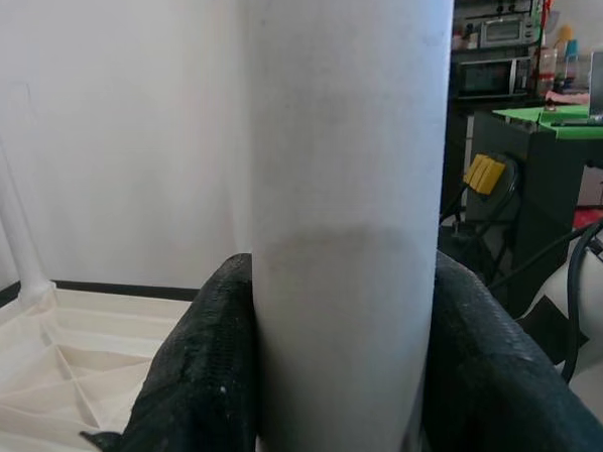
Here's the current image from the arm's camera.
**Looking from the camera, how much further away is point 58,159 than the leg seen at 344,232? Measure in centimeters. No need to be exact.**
It's 76 cm deeper.

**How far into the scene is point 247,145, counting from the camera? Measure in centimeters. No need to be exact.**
Depth: 6 cm.

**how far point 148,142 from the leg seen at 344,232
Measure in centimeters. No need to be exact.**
Approximately 86 cm.

